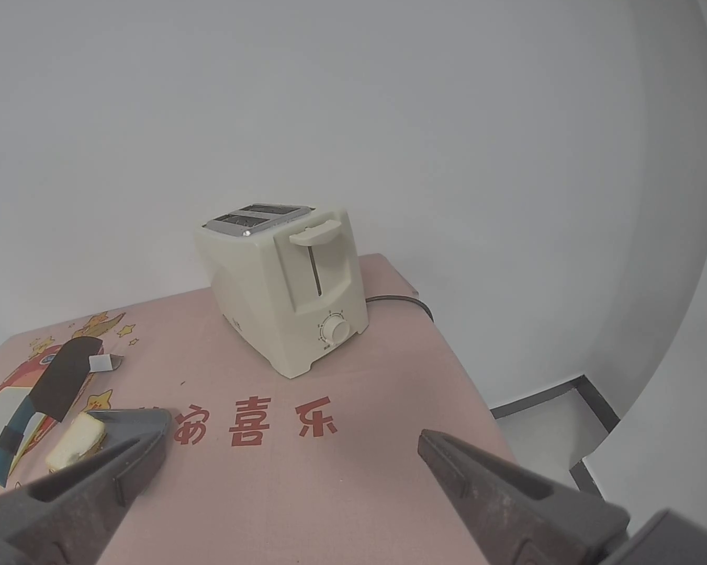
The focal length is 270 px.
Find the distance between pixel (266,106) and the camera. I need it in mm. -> About 493mm.
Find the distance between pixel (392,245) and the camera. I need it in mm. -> About 618mm.
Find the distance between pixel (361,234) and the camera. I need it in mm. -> About 591mm.
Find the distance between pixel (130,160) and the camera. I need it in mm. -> About 407mm.
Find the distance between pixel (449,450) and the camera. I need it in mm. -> About 84mm.
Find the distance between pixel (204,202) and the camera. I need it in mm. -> About 487mm.
